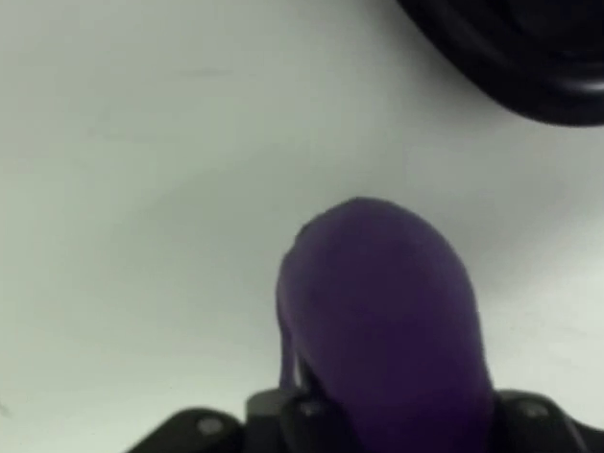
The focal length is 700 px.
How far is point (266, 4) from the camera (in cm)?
20.3
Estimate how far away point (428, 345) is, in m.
0.14
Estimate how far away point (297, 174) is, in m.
0.21
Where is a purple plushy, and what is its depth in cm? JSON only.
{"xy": [375, 301], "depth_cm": 13.9}
